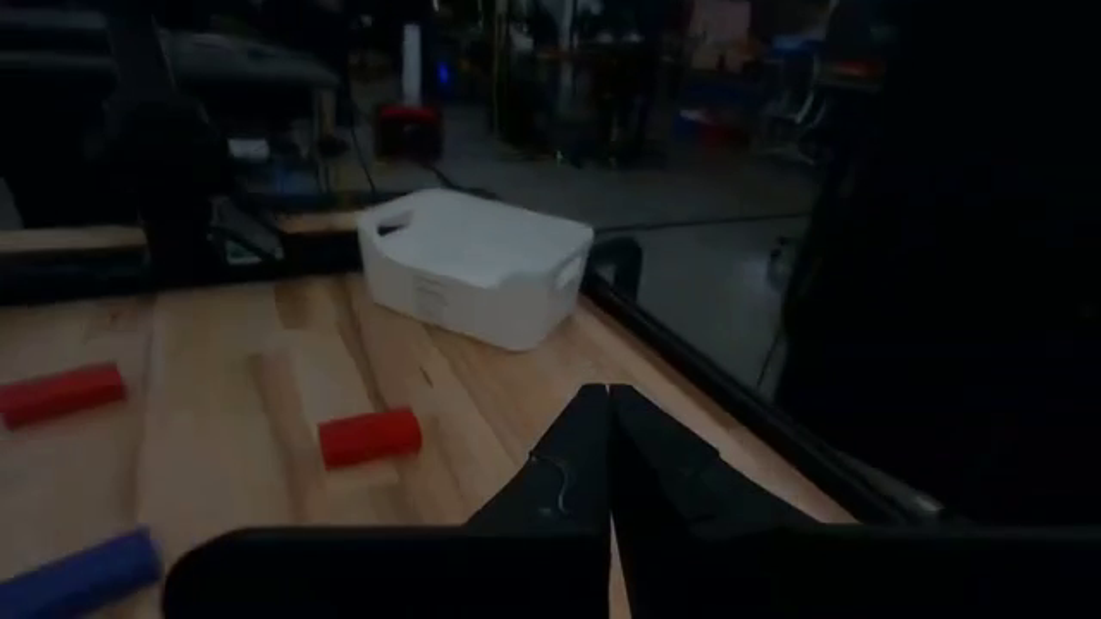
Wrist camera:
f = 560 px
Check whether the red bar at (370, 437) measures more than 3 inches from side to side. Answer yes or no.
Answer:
No.
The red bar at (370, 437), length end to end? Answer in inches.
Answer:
Probably 2.4 inches.
